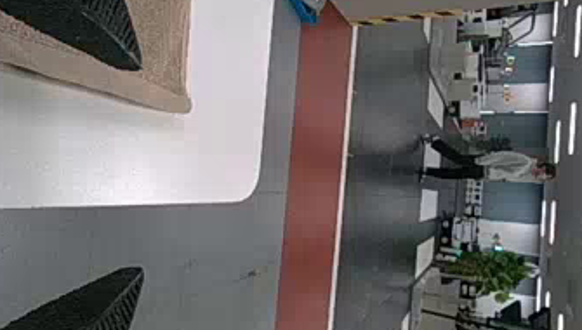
Calculate the distance from the point at (329, 205) to the point at (577, 204). (in meters)
approximately 7.65 m
How distant is the point at (532, 303) from the point at (287, 139), in meters?
approximately 12.90 m
What's the depth of the point at (350, 124) in this frame, in meters?
approximately 3.11 m
What's farther from the viewpoint: the point at (287, 139) or the point at (532, 303)?
the point at (532, 303)
What distance separates the point at (301, 96) from the camera, in meters?
approximately 2.33 m
